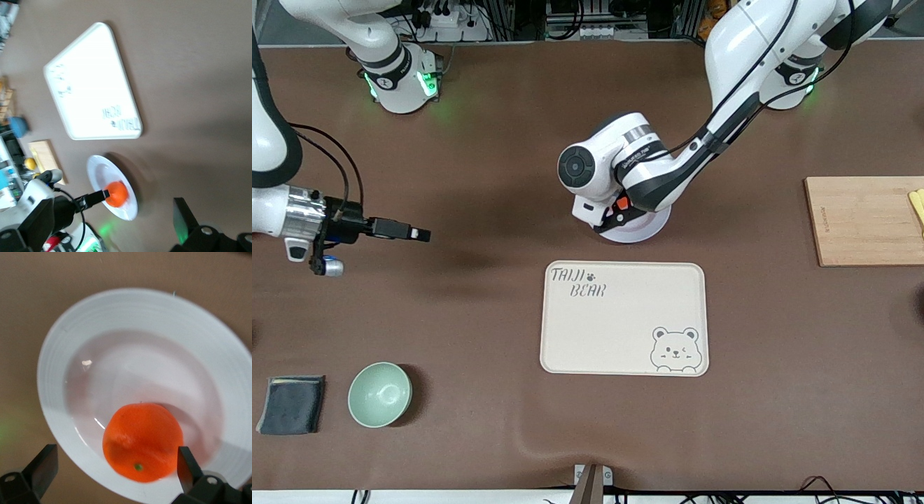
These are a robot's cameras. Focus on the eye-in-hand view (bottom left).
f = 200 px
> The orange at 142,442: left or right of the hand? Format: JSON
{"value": "right"}
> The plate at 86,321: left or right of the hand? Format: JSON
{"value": "left"}
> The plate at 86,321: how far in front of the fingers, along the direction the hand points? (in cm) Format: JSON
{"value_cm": 2.4}
